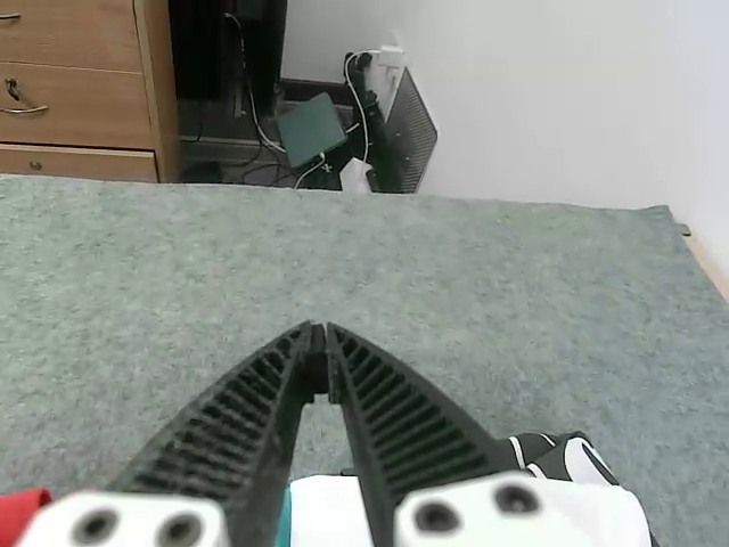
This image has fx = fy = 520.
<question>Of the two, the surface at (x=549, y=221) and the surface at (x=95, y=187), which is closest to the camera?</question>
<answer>The surface at (x=95, y=187), it seems.</answer>
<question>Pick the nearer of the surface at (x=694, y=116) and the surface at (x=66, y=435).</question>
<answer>the surface at (x=66, y=435)</answer>
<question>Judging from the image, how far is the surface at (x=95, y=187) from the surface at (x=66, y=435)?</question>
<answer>About 194mm apart.</answer>
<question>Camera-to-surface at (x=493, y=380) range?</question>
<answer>The surface at (x=493, y=380) sits about 353mm away.</answer>
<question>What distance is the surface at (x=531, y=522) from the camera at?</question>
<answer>72mm, roughly.</answer>
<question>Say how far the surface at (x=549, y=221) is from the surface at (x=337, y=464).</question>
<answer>Straight line: 293mm.</answer>
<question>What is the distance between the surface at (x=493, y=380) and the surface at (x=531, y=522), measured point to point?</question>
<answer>Close to 292mm.</answer>
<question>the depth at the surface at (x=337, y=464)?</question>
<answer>Looks like 299mm.</answer>
